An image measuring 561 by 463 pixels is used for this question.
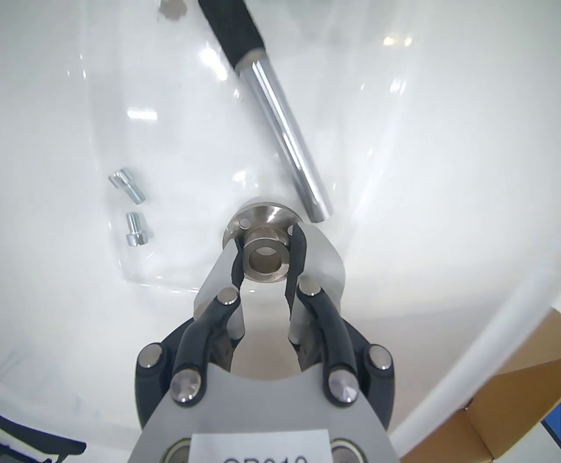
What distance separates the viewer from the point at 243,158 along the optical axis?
0.424 feet

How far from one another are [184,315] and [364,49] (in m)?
0.230

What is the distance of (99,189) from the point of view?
0.450 feet

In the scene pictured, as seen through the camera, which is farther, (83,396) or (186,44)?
(83,396)

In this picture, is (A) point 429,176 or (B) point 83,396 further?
(B) point 83,396

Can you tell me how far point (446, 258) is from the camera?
165 millimetres

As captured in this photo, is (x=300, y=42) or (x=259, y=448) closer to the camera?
(x=259, y=448)

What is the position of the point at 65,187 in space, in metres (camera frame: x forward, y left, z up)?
(0.135, 0.143, 0.026)

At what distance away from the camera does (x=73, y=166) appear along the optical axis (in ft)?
0.426

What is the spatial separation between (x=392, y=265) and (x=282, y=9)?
0.179 metres

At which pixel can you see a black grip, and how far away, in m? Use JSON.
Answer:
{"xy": [236, 29], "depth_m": 0.093}

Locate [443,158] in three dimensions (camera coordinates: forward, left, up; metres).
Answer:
(0.133, -0.110, 0.045)

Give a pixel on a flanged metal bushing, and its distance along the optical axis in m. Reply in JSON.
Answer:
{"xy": [263, 218], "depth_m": 0.126}

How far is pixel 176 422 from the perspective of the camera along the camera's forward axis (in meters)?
0.049

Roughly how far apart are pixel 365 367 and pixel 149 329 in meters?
0.203

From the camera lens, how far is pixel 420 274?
0.170 meters

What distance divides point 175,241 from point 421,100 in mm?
184

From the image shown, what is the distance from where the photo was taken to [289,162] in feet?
0.404

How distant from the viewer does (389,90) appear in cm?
11.6
